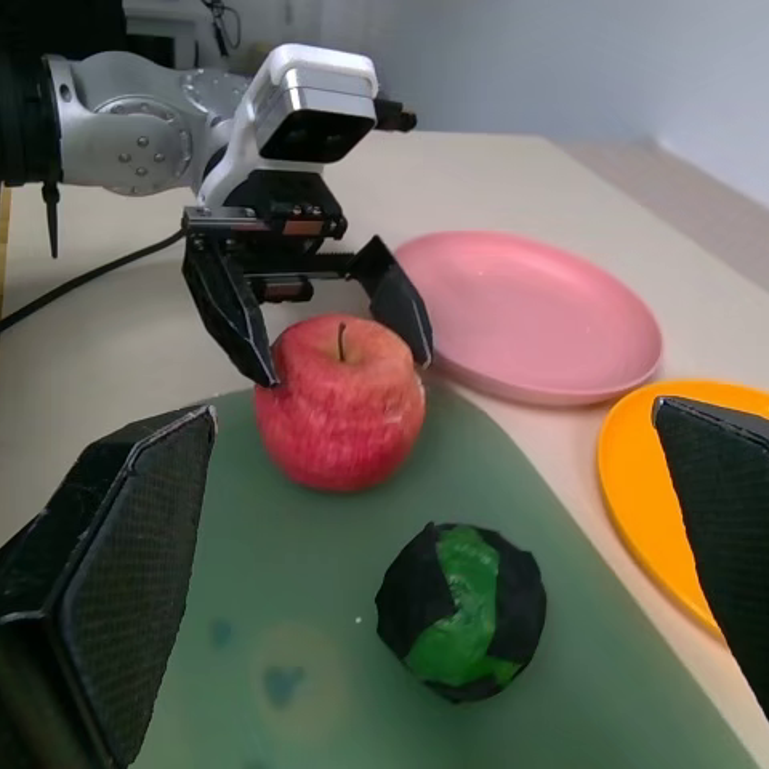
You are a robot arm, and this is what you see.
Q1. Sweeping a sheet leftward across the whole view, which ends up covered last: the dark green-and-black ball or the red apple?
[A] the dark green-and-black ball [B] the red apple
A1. B

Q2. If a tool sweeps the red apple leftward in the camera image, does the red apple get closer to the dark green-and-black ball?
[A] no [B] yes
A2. A

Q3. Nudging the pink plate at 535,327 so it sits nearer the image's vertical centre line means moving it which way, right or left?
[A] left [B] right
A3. A

